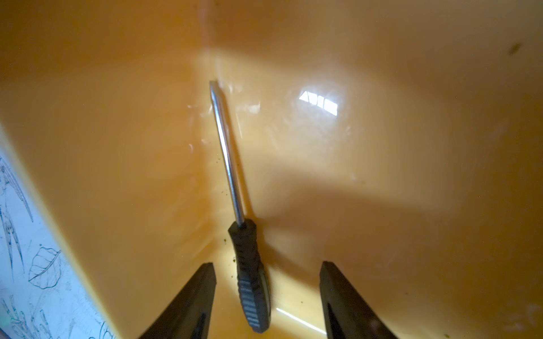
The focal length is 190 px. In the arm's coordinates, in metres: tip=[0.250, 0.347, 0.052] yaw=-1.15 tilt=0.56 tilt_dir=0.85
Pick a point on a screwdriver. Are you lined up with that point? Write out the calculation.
Screwdriver: at (250, 273)
Spot straight below the gripper: (276, 257)
Offset right in the picture ≈ -0.014 m
Offset up in the picture ≈ -0.007 m
Picture right, in the arm's axes = (cos(yaw), sin(yaw)) = (cos(-1.15), sin(-1.15)) = (0.408, -0.913)
Picture up, in the arm's axes = (-sin(yaw), cos(yaw)) = (0.913, 0.408)
Move = offset right × picture right + offset up × picture up = -0.014 × (0.408, -0.913) + (-0.007) × (0.913, 0.408) = (-0.012, 0.010) m
New position = tip + move = (0.250, 0.347) + (-0.012, 0.010) = (0.238, 0.357) m
Distance to move = √((-0.012)² + 0.010²) = 0.016 m
Lined up (within 0.02 m)? 0.016 < 0.02, so yes
